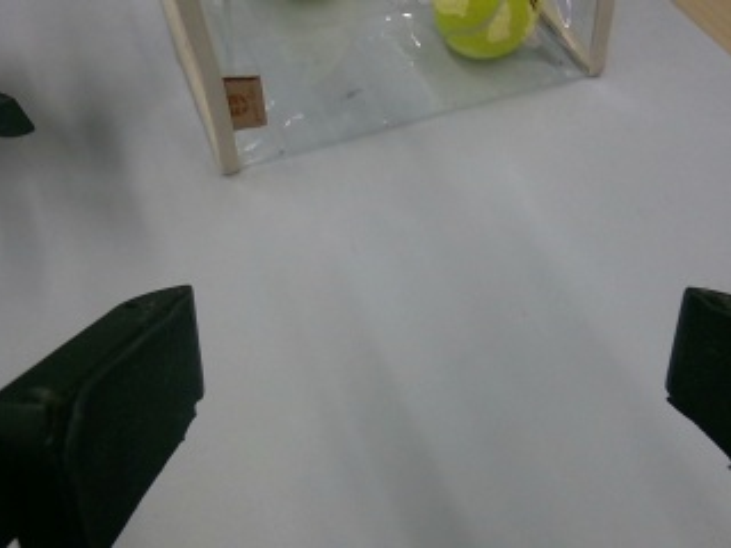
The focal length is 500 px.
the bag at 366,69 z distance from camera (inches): 13
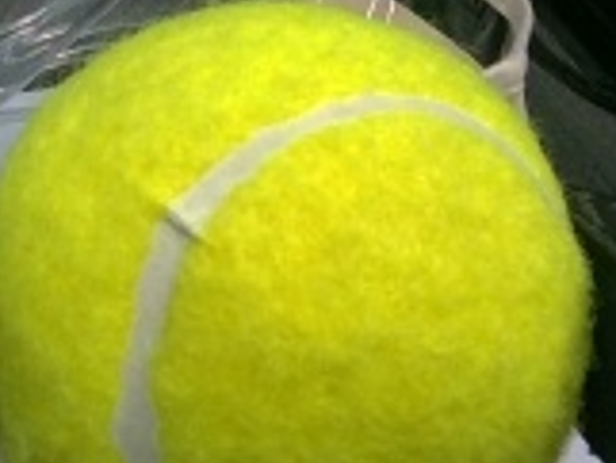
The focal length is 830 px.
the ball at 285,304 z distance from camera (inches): 2
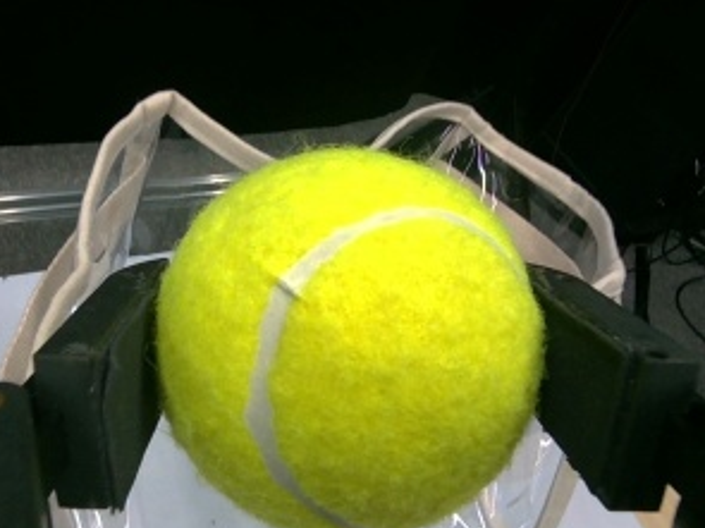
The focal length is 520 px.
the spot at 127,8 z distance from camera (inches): 39
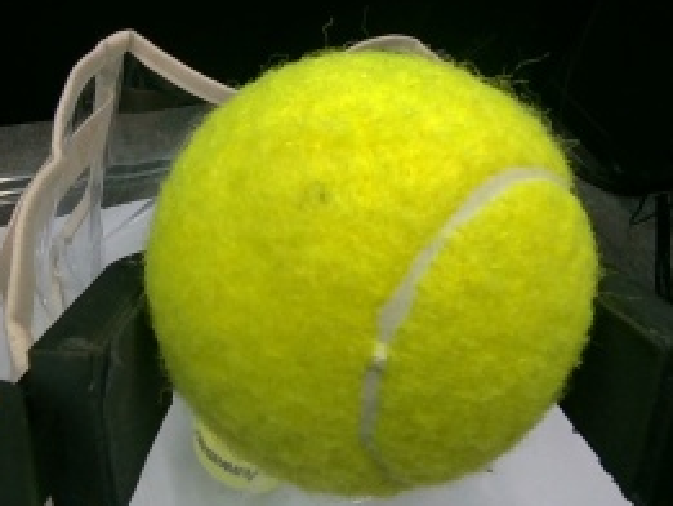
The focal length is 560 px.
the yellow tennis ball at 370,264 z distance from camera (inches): 2
